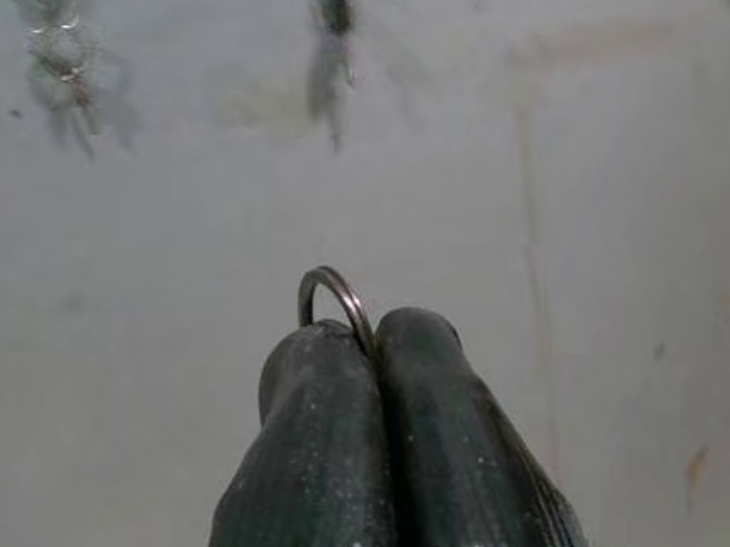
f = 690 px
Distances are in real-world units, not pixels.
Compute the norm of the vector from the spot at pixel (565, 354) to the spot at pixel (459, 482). 76.3 centimeters
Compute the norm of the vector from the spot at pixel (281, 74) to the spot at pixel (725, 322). 57.1 centimeters
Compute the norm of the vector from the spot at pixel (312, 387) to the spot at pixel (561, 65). 64.6 centimeters
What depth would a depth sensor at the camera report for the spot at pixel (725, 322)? 81.2 centimeters
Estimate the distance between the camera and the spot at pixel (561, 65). 65.8 centimeters
